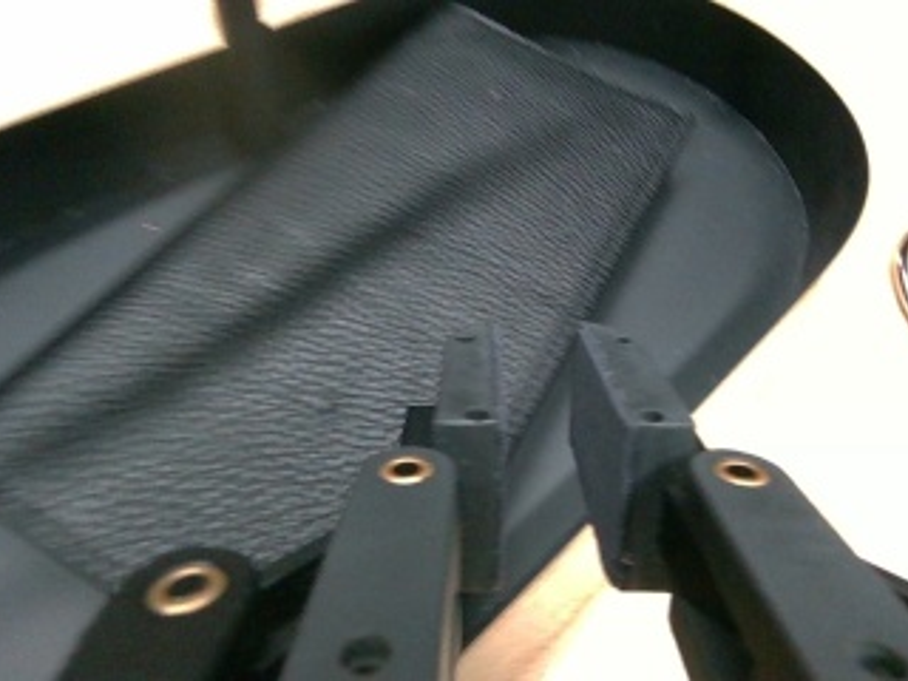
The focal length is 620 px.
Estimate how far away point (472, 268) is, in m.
0.157
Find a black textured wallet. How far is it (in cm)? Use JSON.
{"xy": [183, 432], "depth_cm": 12.9}
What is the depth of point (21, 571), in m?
0.119
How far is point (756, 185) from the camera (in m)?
0.207
